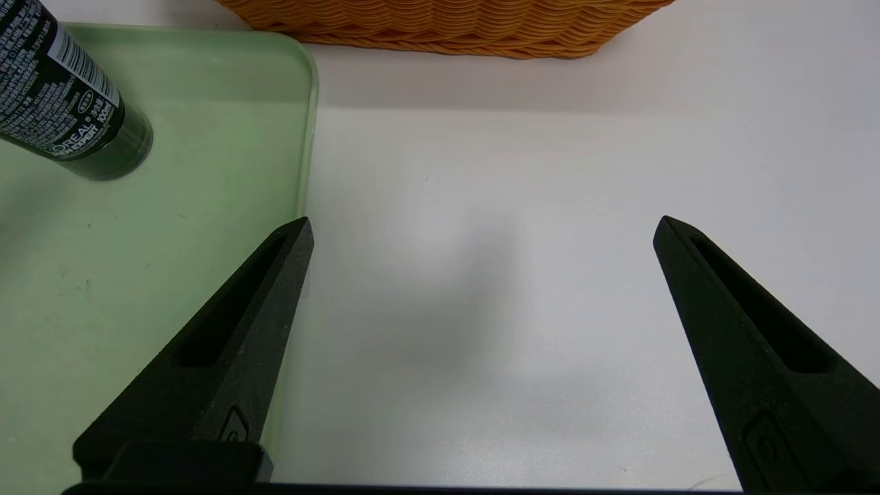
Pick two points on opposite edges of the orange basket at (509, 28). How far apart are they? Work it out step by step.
Real span ≈ 21.5 cm
Opposite edges: (258, 29), (624, 29)
Apparent span = 624 − 258 = 366 px
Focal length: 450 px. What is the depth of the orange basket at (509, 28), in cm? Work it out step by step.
Distance from the camera = focal length × real span / apparent span = 450 × 21.5 / 366 = 26.4 cm
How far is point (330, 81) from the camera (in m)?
0.275
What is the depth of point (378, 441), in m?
0.215
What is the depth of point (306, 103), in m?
0.267
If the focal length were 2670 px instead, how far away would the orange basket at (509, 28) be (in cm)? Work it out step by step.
Distance from the camera = focal length × real span / apparent span = 2670 × 21.5 / 366 = 156.8 cm
